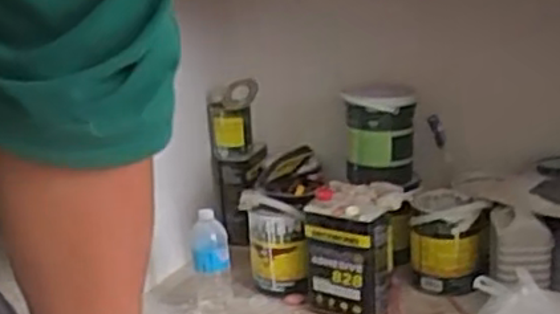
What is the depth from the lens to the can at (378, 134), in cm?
184.0
